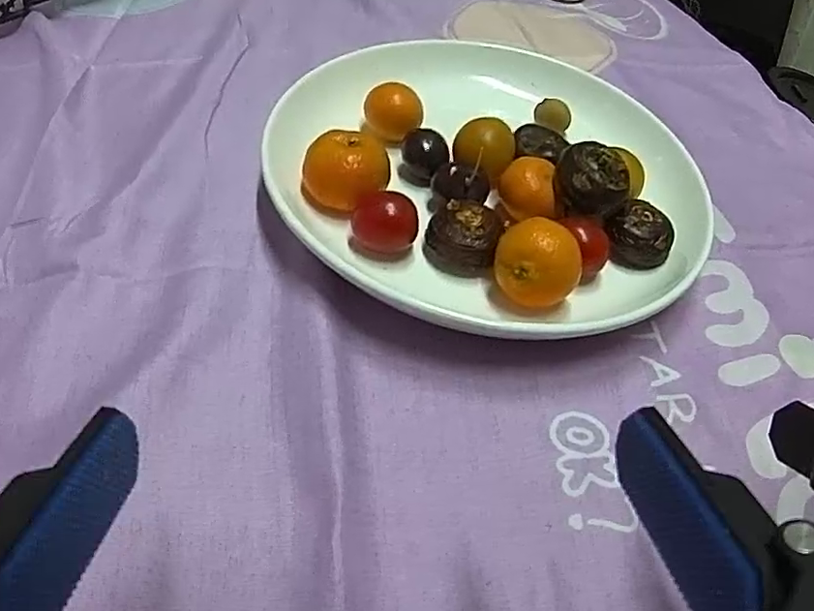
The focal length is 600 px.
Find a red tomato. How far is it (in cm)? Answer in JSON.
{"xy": [382, 219], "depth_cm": 27.9}
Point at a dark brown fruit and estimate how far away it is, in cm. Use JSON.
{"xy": [641, 232], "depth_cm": 28.8}
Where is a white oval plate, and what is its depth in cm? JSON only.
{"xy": [458, 79], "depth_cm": 40.8}
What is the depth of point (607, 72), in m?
0.467
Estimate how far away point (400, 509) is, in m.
0.207
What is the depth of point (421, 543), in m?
0.198
